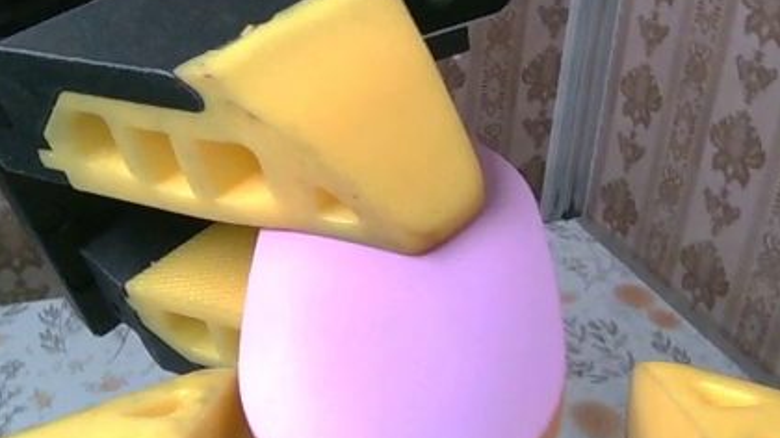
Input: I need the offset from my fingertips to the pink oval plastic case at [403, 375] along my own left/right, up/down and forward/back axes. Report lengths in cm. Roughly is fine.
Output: 0 centimetres left, 1 centimetre up, 1 centimetre back
